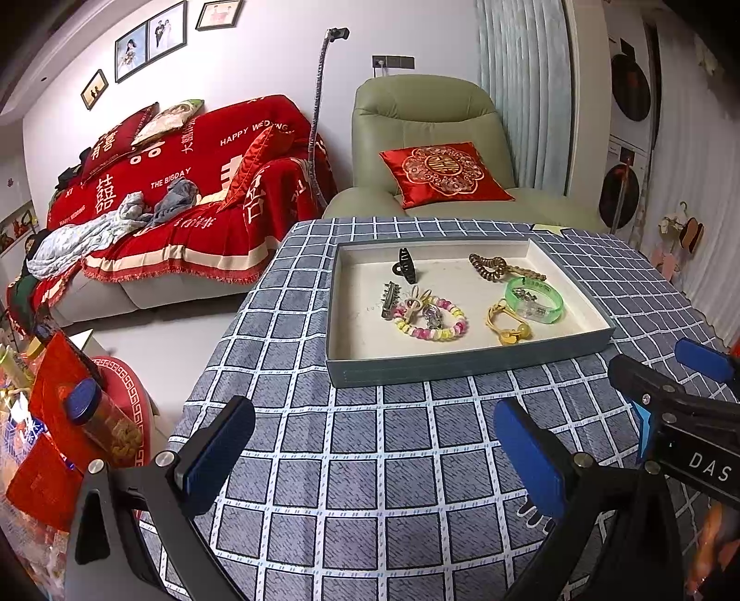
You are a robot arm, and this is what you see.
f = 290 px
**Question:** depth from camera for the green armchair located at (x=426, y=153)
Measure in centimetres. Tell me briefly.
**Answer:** 99.2 cm from the camera.

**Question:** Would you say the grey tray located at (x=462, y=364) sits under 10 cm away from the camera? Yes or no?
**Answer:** No.

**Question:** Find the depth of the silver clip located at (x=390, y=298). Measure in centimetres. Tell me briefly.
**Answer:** Depth: 31.2 cm.

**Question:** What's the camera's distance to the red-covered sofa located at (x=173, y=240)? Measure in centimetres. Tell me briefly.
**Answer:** The red-covered sofa located at (x=173, y=240) sits about 90.4 cm away.

